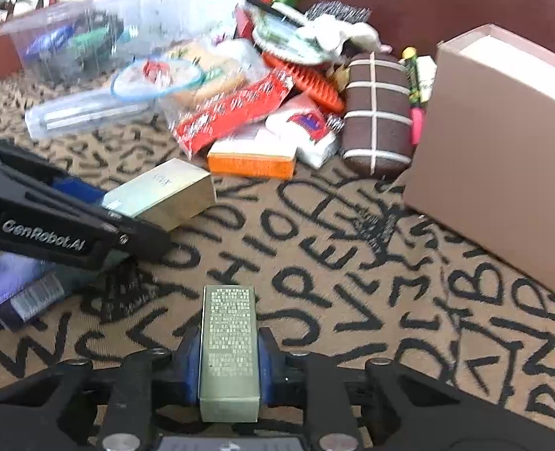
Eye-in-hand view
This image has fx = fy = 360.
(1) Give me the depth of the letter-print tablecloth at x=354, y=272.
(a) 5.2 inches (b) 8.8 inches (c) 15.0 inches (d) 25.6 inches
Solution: b
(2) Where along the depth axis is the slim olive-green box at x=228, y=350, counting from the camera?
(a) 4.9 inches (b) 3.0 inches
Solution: a
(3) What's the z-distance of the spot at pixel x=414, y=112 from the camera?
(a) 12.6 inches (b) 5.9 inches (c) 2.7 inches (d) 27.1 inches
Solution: a
